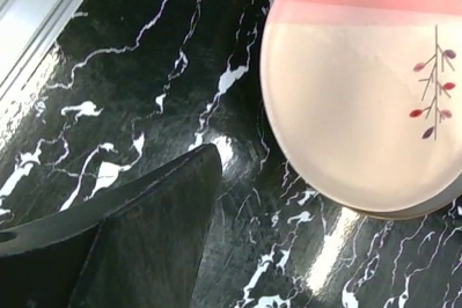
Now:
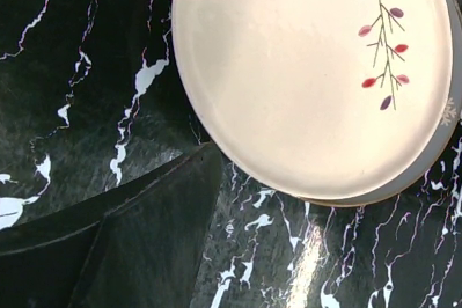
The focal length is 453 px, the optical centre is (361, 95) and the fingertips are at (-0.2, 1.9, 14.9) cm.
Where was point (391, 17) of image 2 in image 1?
[445, 58]
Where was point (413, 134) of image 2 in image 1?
[448, 164]
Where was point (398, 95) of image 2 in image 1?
[440, 127]
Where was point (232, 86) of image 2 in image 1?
[299, 99]
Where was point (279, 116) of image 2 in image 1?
[333, 130]
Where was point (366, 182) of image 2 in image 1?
[398, 199]
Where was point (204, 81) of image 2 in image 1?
[278, 94]
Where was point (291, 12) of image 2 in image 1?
[359, 43]
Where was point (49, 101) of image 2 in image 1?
[151, 89]
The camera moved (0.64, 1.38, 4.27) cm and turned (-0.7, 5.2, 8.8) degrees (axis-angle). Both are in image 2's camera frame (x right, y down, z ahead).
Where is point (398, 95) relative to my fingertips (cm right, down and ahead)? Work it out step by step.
In image 1: (440, 127)
Lens distortion: small
With the camera's turn undone = (440, 127) rotated by (0.7, -5.2, -8.8) degrees = (402, 112)
Disparity in y = 112 - 95 = 17 px
Pixels from centre = 112 - 95 = 17 px
Depth = (focal length · move down - pixels from centre · move ahead) / disparity = (453 · 1.38 - 17 · 4.27) / 17 = (625.14 - 72.59) / 17 = 552.55 / 17 = 32.5 cm
Right of the camera = (x - centre x) · depth / focal length = (398 - 361) · 32.5 / 453 = 2.7 cm
Down from the camera = (y - centre y) · depth / focal length = (95 - 95) · 32.5 / 453 = 0.0 cm
From the fingertips = (right, down, depth) - fingertips = (2.7, 0.0, 32.5) - (-0.2, 1.9, 14.9) = (2.9, -1.9, 17.6) cm
Would the fingertips close on that exact spot? no
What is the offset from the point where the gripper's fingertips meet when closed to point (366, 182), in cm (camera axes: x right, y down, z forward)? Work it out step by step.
In image 1: (398, 199)
Lens distortion: small
With the camera's turn undone = (398, 199) rotated by (0.7, -5.2, -8.8) degrees = (372, 189)
Disparity in y = 189 - 182 = 7 px, too small to triangulate
Depth ≈ 30.6 cm
Right of the camera = (x - centre x) · depth / focal length = (366 - 361) · 30.6 / 453 = 0.3 cm
Down from the camera = (y - centre y) · depth / focal length = (182 - 95) · 30.6 / 453 = 5.9 cm
From the fingertips = (right, down, depth) - fingertips = (0.3, 5.9, 30.6) - (-0.2, 1.9, 14.9) = (0.5, 4.0, 15.7) cm
Would the fingertips close on that exact spot? no
